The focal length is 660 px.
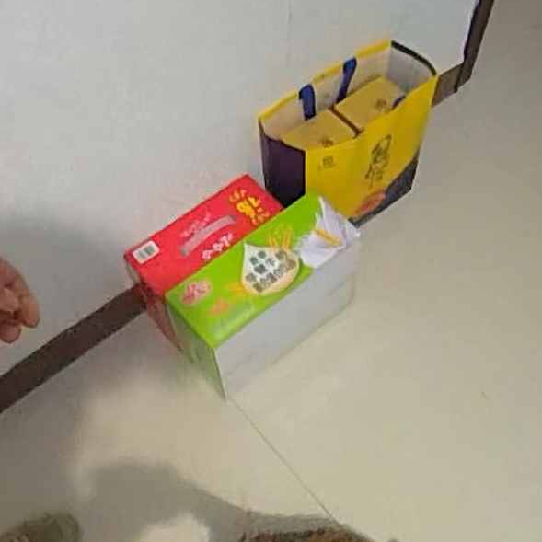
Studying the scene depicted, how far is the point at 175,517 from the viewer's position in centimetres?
113.6

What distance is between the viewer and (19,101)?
2.717 ft

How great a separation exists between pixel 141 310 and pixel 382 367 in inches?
19.68

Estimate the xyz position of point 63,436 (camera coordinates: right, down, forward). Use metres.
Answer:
(-0.384, 0.306, 1.217)

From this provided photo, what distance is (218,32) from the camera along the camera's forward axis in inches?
39.98

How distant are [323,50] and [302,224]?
320mm

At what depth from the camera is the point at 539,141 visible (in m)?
1.680

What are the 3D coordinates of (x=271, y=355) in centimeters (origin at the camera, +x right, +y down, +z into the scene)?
(0.0, 16.1, 126.1)

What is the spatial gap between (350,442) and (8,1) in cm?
92.2

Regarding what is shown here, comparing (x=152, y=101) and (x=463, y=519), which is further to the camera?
(x=463, y=519)

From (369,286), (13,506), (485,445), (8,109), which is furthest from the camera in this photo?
(369,286)

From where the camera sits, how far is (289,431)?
1.239 meters

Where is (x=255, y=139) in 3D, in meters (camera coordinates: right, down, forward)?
(-0.028, -0.238, 1.210)

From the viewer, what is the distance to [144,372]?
128.6cm

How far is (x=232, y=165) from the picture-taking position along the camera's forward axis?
1.218m

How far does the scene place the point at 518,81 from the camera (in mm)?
1766

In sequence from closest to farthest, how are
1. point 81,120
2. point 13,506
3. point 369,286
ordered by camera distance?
point 81,120 < point 13,506 < point 369,286

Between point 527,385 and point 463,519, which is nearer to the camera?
point 463,519

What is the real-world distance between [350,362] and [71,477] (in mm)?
574

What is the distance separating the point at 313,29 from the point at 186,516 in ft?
2.831

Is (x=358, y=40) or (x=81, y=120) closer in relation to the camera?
(x=81, y=120)

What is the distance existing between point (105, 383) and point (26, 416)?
155mm

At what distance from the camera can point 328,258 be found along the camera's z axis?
1.090m
